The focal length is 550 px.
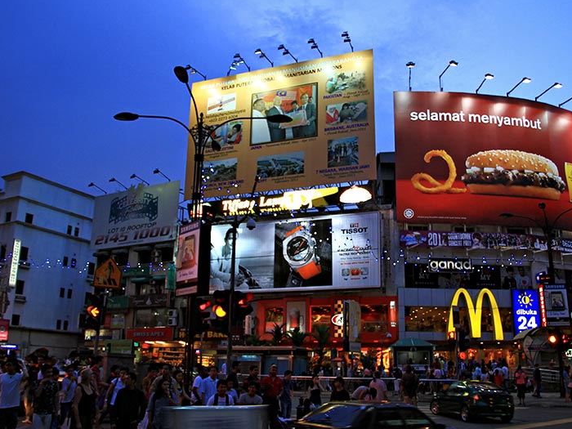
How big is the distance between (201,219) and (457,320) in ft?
124

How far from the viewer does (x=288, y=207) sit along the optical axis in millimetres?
47725

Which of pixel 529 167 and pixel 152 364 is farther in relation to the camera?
pixel 529 167

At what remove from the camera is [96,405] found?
1007 cm

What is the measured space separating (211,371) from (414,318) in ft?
116

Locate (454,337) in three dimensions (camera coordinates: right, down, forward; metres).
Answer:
(11.77, 8.55, 38.02)

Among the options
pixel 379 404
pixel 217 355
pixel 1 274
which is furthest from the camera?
pixel 1 274

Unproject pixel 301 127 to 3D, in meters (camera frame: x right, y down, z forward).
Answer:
(1.31, -7.53, 47.61)

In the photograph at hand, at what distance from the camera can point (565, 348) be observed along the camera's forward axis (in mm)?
27084

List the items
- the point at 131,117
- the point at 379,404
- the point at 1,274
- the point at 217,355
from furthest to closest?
the point at 1,274, the point at 217,355, the point at 131,117, the point at 379,404

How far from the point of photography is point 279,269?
156 feet

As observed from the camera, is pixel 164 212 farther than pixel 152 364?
Yes

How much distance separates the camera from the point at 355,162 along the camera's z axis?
4492 centimetres

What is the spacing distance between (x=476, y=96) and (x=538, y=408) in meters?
32.0

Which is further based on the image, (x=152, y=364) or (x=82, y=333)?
(x=82, y=333)

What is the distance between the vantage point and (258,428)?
3.91 metres

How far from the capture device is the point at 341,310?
148ft

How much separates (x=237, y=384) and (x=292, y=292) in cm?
3298

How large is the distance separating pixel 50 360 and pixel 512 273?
41.9 metres

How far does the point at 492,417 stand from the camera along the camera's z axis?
19.2 meters

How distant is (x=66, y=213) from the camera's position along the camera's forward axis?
199ft

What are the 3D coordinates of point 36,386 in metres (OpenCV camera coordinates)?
(-4.87, 3.36, 10.66)

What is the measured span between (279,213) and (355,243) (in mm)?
8282
